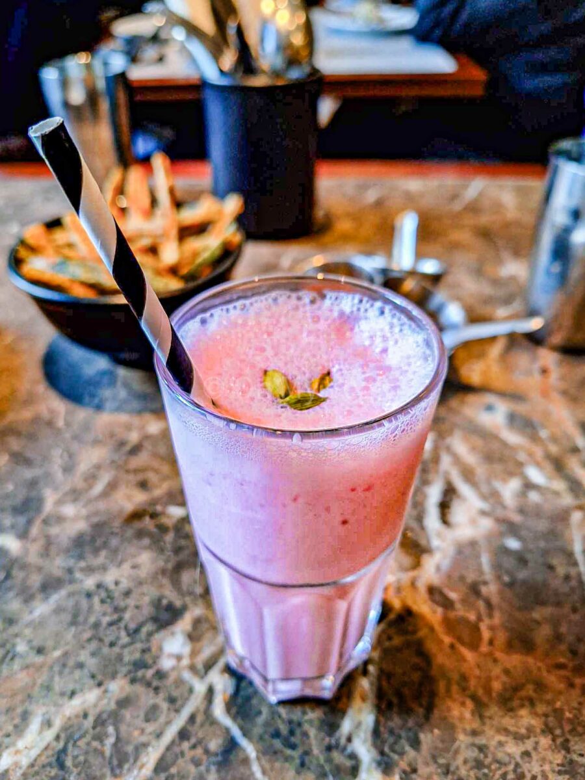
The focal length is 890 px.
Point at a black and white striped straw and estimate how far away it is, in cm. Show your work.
Location: (114, 249)
Endpoints: (42, 123), (208, 402)
Apparent size = √((208 - 42)² + (402 - 123)²) = 325 px
Physical size ≈ 10.3 cm
Distance from the camera = focal length × physical size / apparent size = 890 × 10.3 / 325 = 28.2 cm
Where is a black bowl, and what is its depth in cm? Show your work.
Location: (108, 311)
Endpoints: (12, 282), (225, 277)
Apparent size = √((225 - 12)² + (282 - 277)²) = 213 px
Physical size ≈ 10.4 cm
Distance from the camera = focal length × physical size / apparent size = 890 × 10.4 / 213 = 43.5 cm
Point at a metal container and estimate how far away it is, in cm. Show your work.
Location: (265, 149)
Endpoints: (249, 77), (282, 237)
Apparent size = √((282 - 249)² + (237 - 77)²) = 163 px
Physical size ≈ 10.6 cm
Distance from the camera = focal length × physical size / apparent size = 890 × 10.6 / 163 = 57.9 cm
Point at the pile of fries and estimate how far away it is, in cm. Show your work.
Location: (144, 230)
Endpoints: (18, 262), (241, 211)
Apparent size = √((241 - 18)² + (262 - 211)²) = 229 px
Physical size ≈ 12.5 cm
Distance from the camera = focal length × physical size / apparent size = 890 × 12.5 / 229 = 48.6 cm
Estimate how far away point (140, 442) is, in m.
0.44
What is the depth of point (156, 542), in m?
0.39
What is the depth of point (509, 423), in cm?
45.2
